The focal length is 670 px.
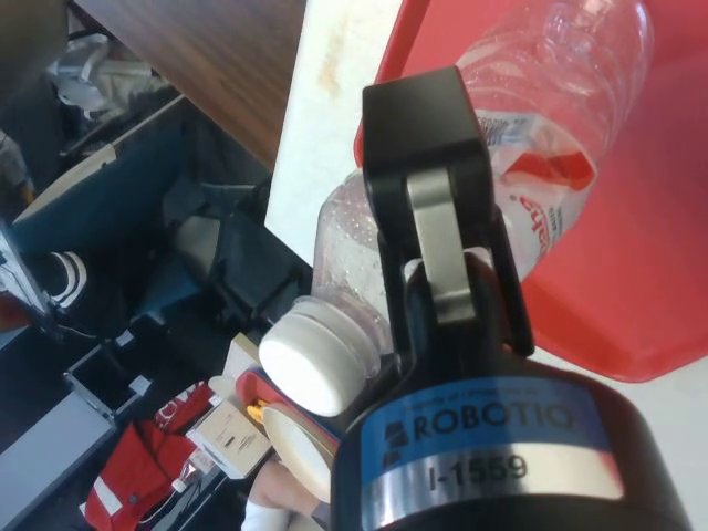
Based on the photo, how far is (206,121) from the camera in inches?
94.46

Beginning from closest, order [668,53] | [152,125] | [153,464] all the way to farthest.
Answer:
[668,53]
[152,125]
[153,464]

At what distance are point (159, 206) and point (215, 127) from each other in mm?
416

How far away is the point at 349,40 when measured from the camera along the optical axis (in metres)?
0.441

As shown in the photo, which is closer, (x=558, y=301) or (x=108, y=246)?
(x=558, y=301)

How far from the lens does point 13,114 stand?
2046 mm

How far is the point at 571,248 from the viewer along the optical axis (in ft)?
1.415

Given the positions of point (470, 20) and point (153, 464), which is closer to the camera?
point (470, 20)

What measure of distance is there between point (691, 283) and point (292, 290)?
50.33 inches

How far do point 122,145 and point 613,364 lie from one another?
195.8cm

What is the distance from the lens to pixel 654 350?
0.444 metres

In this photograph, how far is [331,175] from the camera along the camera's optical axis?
56.4 centimetres

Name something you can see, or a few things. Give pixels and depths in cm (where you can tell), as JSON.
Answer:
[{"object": "bottle", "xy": [553, 100]}, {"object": "tray", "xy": [653, 232], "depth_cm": 38.1}]

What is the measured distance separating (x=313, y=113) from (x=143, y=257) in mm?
1656

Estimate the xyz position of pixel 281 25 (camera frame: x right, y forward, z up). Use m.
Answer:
(-0.056, 0.505, 0.187)

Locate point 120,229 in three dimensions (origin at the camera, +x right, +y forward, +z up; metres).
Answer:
(-0.711, 2.037, 0.144)

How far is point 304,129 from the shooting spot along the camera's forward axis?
1.787 feet

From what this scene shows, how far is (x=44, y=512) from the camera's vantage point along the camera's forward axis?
4075mm
